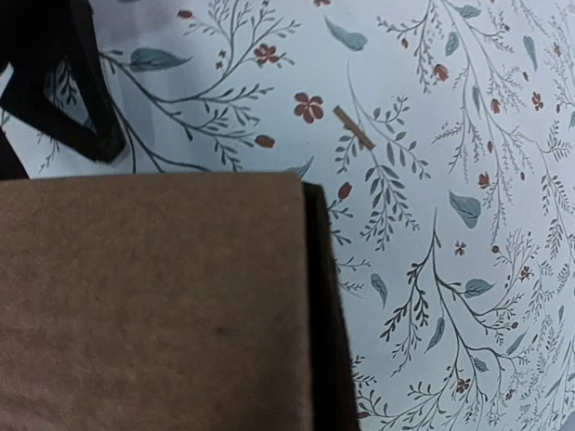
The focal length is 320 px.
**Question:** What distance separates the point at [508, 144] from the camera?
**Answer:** Roughly 18.9 cm from the viewpoint.

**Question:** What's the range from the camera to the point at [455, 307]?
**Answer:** I'd estimate 19.4 cm.

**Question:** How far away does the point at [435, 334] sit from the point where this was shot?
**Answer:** The depth is 19.3 cm.

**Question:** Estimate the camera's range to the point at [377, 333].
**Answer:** Its depth is about 18.2 cm.

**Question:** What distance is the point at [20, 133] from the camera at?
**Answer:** Estimated at 12.7 cm.

